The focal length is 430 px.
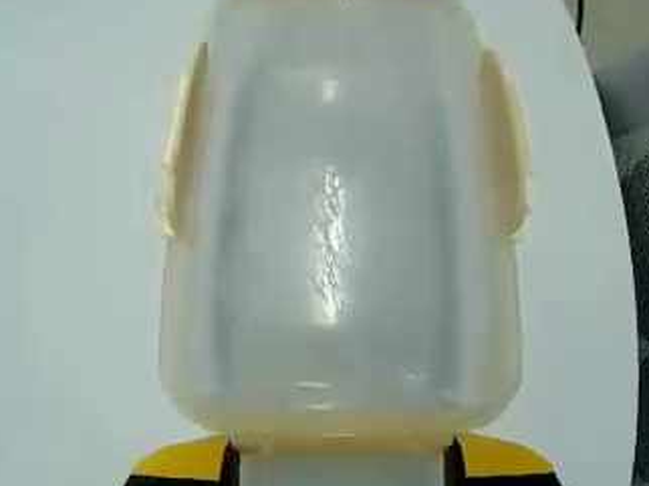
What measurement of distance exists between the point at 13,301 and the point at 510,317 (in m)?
0.269

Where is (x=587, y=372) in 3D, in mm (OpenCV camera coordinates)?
(136, 69, 186)

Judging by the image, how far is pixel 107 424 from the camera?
180 millimetres

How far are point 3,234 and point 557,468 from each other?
1.107 feet

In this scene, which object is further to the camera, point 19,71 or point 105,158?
point 19,71

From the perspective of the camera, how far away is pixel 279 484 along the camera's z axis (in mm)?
174

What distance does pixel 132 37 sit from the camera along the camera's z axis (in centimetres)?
23.9

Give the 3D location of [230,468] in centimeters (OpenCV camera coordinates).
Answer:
(-2.4, 5.4, 9.2)

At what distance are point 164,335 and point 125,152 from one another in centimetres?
10.4

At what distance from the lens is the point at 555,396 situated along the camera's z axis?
183mm

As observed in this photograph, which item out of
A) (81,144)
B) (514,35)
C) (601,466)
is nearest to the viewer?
(601,466)

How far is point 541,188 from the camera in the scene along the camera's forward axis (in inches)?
8.33

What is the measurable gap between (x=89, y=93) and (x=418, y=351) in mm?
242

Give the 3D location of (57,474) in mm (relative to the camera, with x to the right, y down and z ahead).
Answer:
(-147, 123, 172)

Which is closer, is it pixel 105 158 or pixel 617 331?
pixel 617 331

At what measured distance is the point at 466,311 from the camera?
0.629ft

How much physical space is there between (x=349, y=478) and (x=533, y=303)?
12.4 cm

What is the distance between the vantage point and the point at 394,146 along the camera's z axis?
0.667ft

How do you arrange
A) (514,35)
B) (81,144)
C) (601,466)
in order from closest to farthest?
(601,466) < (81,144) < (514,35)

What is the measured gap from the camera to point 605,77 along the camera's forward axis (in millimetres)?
231

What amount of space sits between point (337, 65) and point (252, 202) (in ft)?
0.270

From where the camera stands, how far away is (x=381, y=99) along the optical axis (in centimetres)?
20.6

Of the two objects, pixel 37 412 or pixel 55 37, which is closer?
pixel 37 412
